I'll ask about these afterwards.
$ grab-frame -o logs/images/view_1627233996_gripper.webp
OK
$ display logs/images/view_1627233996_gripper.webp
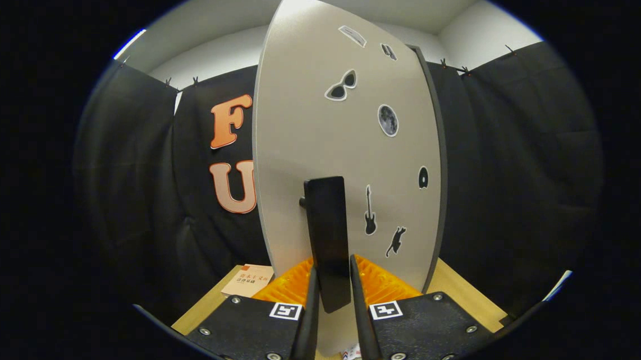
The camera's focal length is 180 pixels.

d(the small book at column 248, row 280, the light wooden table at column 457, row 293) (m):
0.81
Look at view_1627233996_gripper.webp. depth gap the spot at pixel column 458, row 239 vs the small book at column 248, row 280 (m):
0.24
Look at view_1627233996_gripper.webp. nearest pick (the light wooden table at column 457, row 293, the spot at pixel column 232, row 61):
light wooden table at column 457, row 293
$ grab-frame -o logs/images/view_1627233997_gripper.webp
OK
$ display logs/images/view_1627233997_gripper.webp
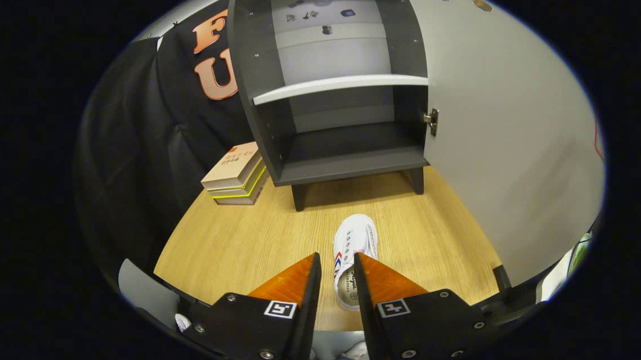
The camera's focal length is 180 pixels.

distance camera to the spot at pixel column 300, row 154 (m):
0.52
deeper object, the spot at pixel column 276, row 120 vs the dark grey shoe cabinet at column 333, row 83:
spot at pixel column 276, row 120
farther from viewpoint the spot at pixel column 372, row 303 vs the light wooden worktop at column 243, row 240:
light wooden worktop at column 243, row 240
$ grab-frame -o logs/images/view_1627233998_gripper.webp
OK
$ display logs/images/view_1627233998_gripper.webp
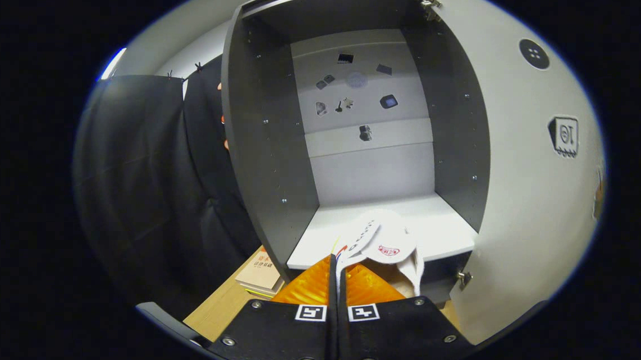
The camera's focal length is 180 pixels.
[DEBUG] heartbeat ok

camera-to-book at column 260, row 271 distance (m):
0.54
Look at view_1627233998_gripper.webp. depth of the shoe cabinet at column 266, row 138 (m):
0.31
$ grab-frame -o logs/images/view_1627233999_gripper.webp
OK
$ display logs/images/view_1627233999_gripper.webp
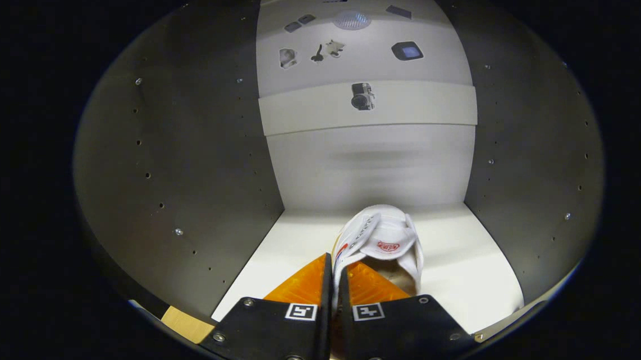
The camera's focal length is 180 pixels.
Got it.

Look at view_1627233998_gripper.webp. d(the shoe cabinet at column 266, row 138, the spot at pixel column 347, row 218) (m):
0.27
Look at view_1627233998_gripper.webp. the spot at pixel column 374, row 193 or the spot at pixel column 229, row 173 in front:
spot at pixel column 374, row 193
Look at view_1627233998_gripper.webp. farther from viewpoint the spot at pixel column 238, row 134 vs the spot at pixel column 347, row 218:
spot at pixel column 347, row 218
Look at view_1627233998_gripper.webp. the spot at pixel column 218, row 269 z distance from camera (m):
0.86
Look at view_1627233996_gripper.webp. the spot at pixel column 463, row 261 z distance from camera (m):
0.82
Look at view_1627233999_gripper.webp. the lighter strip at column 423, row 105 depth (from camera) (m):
0.21
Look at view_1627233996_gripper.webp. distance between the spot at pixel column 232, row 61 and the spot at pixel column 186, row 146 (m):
0.69
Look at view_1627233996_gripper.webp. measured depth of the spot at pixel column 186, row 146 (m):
0.87
